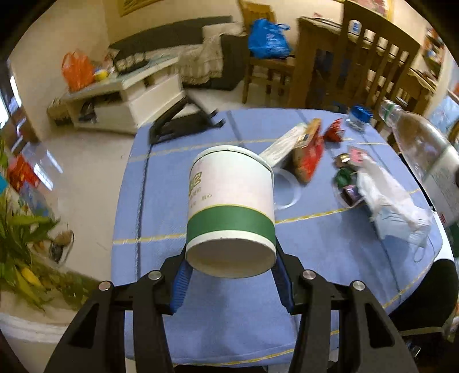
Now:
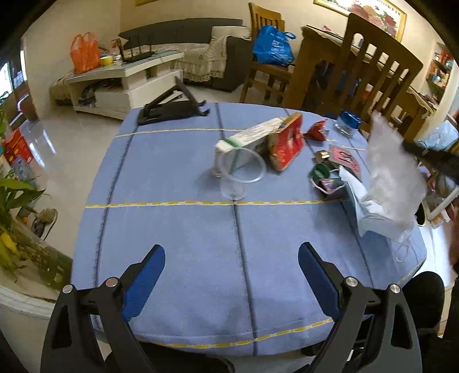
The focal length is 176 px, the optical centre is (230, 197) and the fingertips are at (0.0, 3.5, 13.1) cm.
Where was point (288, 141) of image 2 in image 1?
[310, 150]
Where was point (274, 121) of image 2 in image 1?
[295, 130]
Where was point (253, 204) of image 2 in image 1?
[287, 222]
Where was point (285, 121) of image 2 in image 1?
[307, 131]
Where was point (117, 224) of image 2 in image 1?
[152, 259]
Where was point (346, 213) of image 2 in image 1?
[369, 217]
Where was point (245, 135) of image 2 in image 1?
[273, 152]
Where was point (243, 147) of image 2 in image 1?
[274, 167]
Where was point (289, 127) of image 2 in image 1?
[312, 137]
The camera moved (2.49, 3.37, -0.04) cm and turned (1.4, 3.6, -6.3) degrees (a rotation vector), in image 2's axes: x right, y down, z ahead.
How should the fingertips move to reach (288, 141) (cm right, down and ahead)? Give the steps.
In image 1: (310, 150)
Lens distortion: large, but it mostly cancels out here
Without the rotation = (310, 150) rotated by (-1.4, -3.6, 6.3) degrees = (301, 164)
Shift in y = 164 - 141 = 23 px
Pixels from centre = 164 - 197 = -33 px
Depth = (focal length · move down - pixels from centre · move ahead) / shift = (176 · 3.37 - (-33) · (-0.04)) / 23 = (593.12 - 1.32) / 23 = 591.8 / 23 = 25.7 cm
Right of the camera ≈ 9.1 cm
Down from the camera ≈ -8.9 cm
Offset = (right, down, depth) - fingertips = (9.1, -8.9, 25.7) - (0.0, 3.5, 13.1) = (9.1, -12.4, 12.6) cm
Between the fingers? no
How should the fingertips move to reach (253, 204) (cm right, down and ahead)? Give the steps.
In image 1: (287, 222)
Lens distortion: small
Without the rotation = (287, 222) rotated by (-1.4, -3.6, 6.3) degrees = (272, 231)
Shift in y = 231 - 204 = 27 px
Pixels from centre = 231 - 197 = 34 px
Depth = (focal length · move down - pixels from centre · move ahead) / shift = (176 · 3.37 - 34 · (-0.04)) / 27 = (593.12 - (-1.36)) / 27 = 594.48 / 27 = 22.0 cm
Right of the camera = (x - centre x) · depth / focal length = (253 - 230) · 22.0 / 176 = 2.9 cm
Down from the camera = (y - centre y) · depth / focal length = (204 - 197) · 22.0 / 176 = 0.9 cm
Offset = (right, down, depth) - fingertips = (2.9, 0.9, 22.0) - (0.0, 3.5, 13.1) = (2.9, -2.6, 8.9) cm
Between the fingers? no
